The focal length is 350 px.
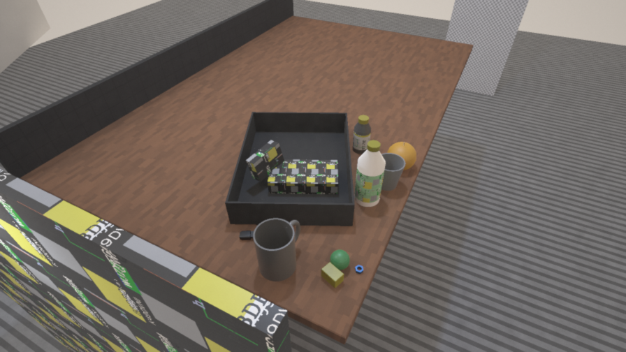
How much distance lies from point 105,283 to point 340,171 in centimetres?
71.9

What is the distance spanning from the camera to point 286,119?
3.699 feet

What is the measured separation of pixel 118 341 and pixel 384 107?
104.5 cm

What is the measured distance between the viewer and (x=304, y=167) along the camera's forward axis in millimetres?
961

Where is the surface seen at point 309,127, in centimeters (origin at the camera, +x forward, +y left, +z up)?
(114.5, 1.0, 15.7)

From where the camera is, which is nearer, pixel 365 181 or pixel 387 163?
pixel 365 181

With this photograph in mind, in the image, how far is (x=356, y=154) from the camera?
107.4 centimetres

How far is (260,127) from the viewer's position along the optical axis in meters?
1.150

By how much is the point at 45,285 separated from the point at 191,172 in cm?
48.4

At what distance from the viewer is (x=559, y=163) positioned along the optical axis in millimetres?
2442

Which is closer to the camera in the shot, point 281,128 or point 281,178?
point 281,178

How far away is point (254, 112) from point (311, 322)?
671mm

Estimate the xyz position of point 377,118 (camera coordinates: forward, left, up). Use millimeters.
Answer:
(1222, -224, 199)

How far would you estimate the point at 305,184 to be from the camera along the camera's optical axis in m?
0.918

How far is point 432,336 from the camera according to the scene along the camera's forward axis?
5.109ft

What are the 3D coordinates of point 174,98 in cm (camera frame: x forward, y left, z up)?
(133.4, 52.4, 29.1)

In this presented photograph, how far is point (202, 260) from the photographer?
2.588 feet

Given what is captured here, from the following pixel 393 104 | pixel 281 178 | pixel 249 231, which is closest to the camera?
pixel 249 231

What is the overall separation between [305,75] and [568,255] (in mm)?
1665

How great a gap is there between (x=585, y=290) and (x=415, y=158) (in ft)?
4.622

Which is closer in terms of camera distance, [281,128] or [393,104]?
[281,128]

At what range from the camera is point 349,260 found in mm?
757

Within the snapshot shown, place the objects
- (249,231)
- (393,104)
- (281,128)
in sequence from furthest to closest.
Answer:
(393,104)
(281,128)
(249,231)
